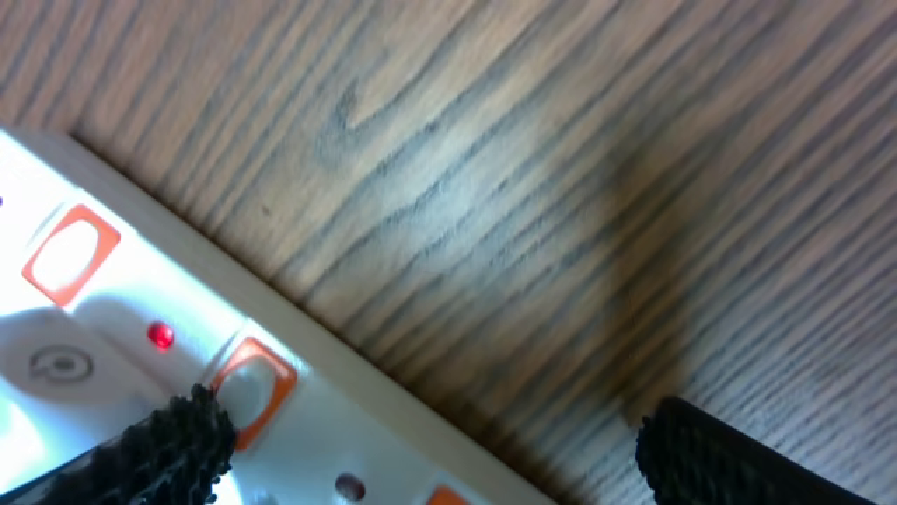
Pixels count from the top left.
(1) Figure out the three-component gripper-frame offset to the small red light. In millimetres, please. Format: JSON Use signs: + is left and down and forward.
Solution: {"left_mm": 64, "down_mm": -12, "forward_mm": 14}
